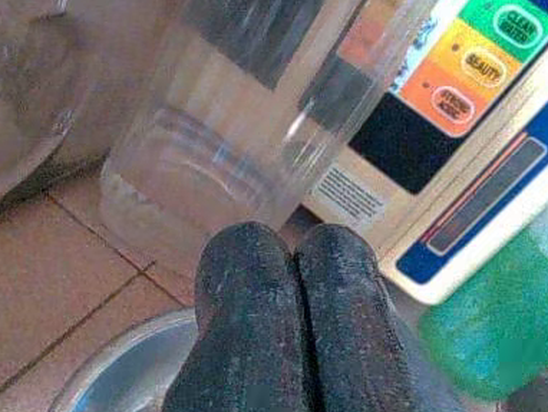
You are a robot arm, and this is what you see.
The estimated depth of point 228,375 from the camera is 6.0 cm.
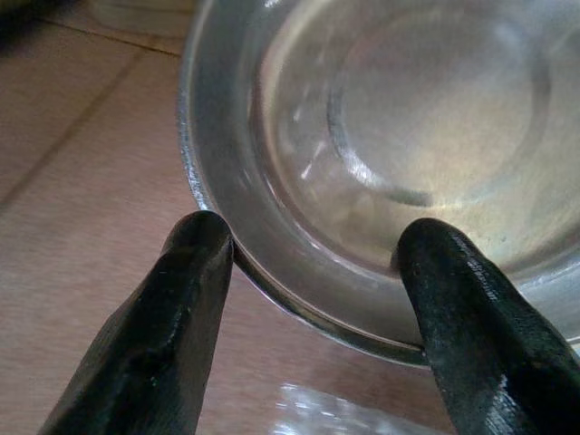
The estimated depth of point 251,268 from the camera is 10.7 cm.
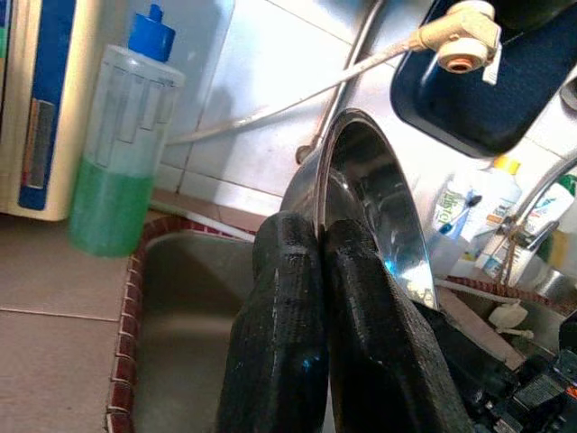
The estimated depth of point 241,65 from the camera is 45.4 cm.
